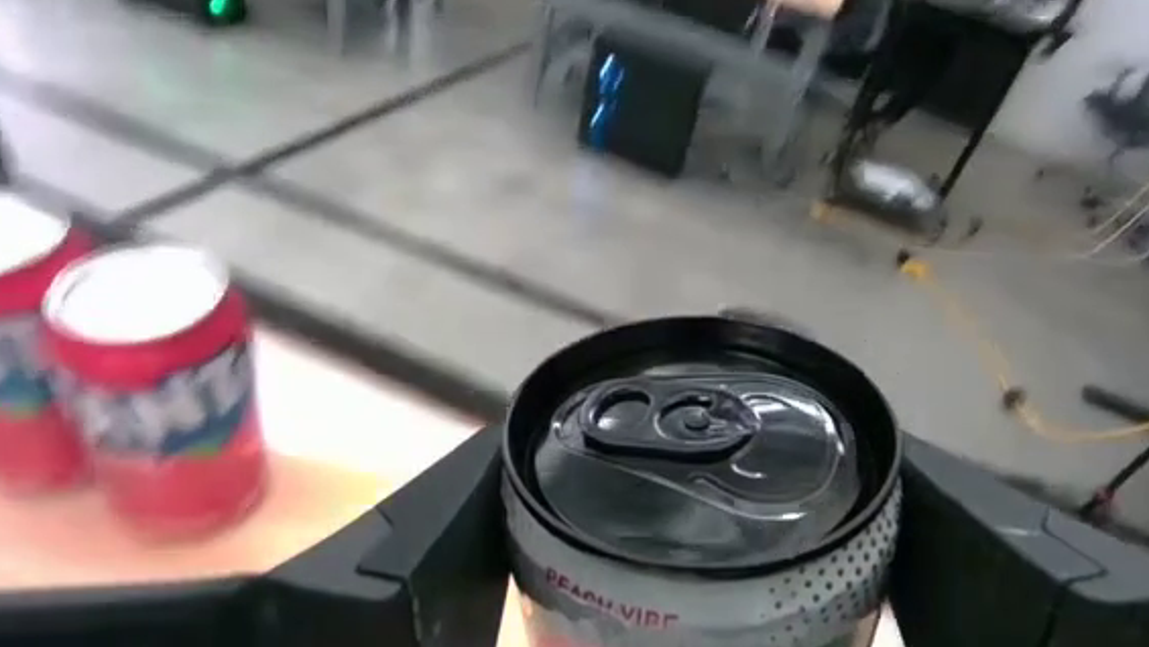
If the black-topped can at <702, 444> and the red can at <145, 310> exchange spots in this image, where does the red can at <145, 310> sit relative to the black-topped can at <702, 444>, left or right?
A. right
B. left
A. right
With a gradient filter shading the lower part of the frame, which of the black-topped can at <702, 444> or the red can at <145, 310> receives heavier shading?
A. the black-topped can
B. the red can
A. the black-topped can
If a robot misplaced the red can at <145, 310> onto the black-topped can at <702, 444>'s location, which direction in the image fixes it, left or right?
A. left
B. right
A. left
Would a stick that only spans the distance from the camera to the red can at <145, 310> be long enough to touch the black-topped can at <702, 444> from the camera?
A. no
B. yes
B. yes
